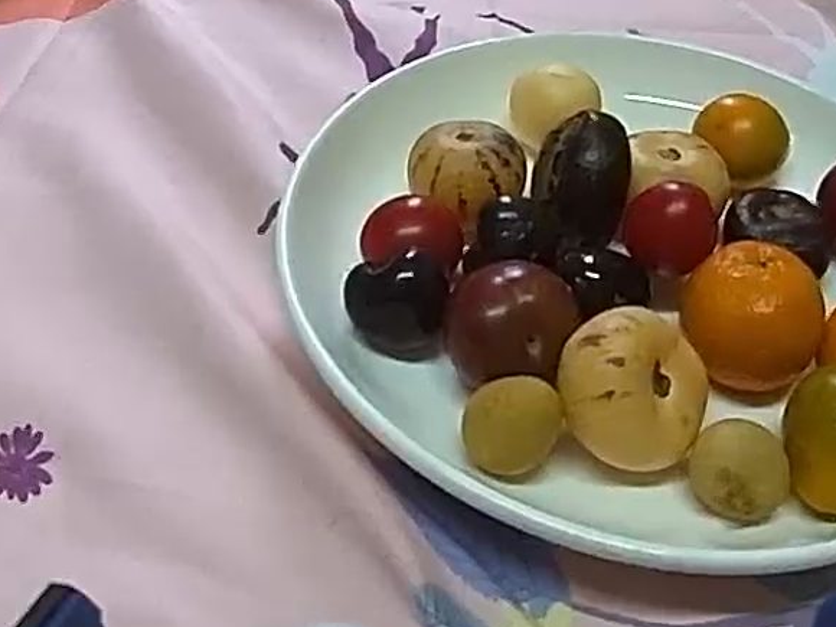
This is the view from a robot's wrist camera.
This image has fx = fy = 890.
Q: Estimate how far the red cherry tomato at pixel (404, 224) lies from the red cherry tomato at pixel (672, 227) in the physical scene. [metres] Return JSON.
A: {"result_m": 0.085}
